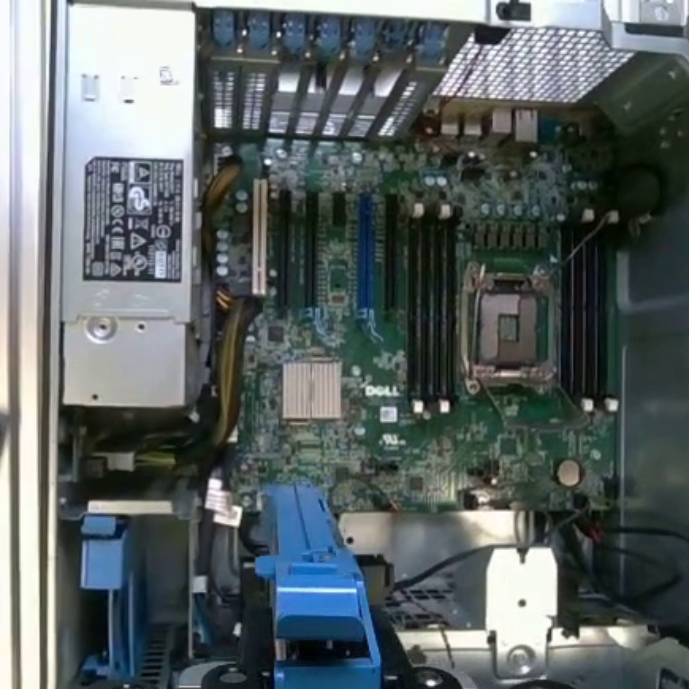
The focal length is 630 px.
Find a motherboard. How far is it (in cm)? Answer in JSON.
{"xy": [431, 363], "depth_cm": 48.2}
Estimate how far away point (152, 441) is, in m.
0.400
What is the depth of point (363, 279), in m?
0.471
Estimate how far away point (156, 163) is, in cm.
32.3
